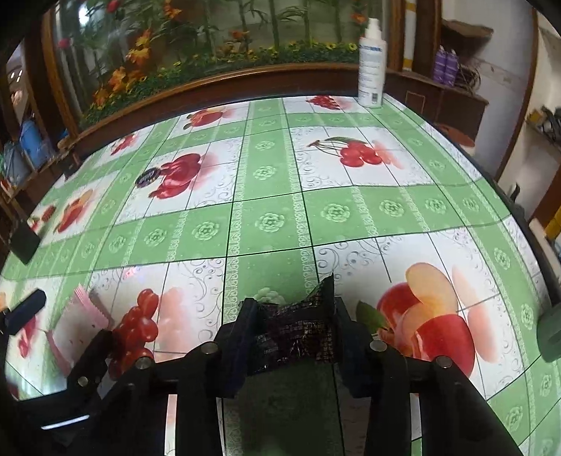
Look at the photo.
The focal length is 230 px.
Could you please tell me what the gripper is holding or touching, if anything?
The gripper has a dark, shiny, crumpled packet between its fingers.

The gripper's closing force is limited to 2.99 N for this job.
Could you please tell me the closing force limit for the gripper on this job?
The gripper's closing force is limited to 2.99 N.

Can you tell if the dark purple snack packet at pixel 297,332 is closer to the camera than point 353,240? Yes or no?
Yes

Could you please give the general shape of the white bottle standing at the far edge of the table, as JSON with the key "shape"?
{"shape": "cylindrical"}

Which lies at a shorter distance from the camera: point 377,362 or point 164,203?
point 377,362

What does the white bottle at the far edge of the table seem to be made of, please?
Probably plastic

